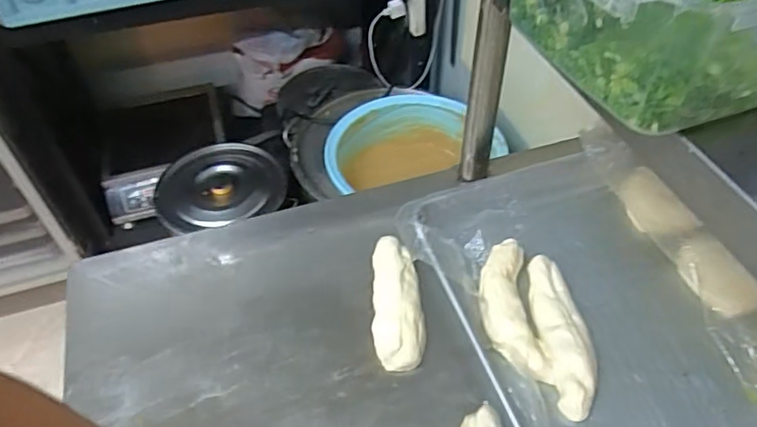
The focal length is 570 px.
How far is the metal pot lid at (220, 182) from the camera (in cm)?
142.3
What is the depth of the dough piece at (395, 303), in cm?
62.0
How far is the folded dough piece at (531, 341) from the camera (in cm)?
60.2
